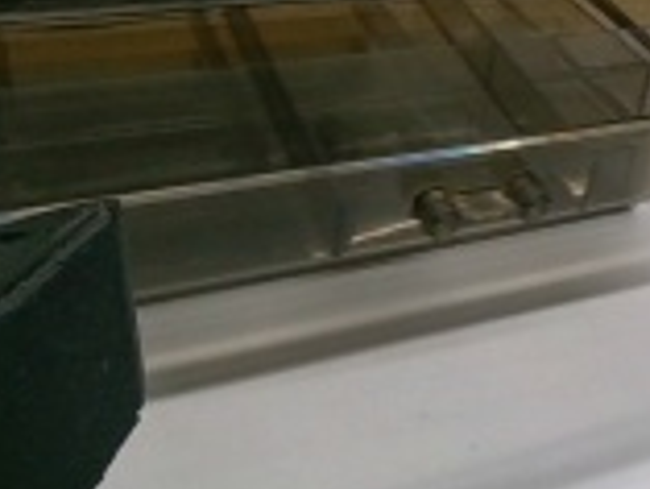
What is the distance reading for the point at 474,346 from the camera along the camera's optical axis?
0.29 meters

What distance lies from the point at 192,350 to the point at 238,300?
26 millimetres

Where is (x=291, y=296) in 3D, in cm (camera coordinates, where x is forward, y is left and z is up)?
(31.2, 1.0, -1.7)

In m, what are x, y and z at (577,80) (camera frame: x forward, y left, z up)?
(0.297, -0.086, 0.056)

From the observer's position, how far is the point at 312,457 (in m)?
0.26

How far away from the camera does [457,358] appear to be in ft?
0.95

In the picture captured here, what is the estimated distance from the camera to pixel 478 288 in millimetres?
314

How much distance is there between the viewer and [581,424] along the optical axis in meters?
0.27

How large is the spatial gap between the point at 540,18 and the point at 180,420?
0.17 m

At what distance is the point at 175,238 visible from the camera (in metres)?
0.21

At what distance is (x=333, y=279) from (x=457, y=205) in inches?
4.18

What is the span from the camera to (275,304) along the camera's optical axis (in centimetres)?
30.8

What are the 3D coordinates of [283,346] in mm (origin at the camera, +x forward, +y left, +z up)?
(293, 12, -32)

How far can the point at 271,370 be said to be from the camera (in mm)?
286

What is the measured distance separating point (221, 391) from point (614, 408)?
12.0 centimetres

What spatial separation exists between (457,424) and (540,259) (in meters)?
0.09

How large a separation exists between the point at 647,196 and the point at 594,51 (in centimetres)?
7.4

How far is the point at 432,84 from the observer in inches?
11.43
